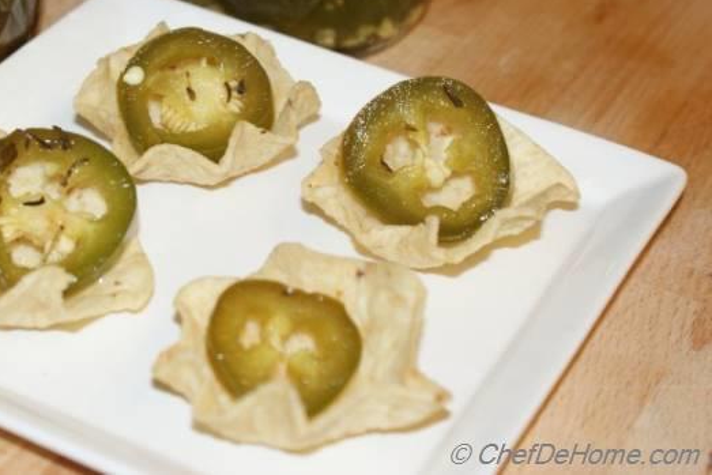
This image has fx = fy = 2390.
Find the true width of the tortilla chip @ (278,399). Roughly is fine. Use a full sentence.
The real-world width of the tortilla chip @ (278,399) is close to 4 centimeters.
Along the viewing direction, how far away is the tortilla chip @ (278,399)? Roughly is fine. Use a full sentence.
The tortilla chip @ (278,399) appears at a camera distance of 39 centimeters.
